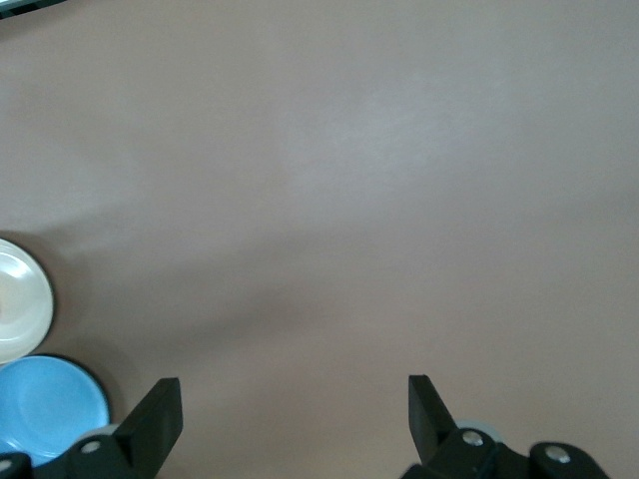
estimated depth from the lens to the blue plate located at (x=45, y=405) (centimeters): 60.8
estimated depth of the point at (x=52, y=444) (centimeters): 61.5
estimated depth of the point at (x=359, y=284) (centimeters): 57.2
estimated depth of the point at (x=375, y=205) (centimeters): 55.6
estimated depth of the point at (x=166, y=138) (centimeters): 55.3
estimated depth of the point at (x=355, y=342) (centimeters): 58.4
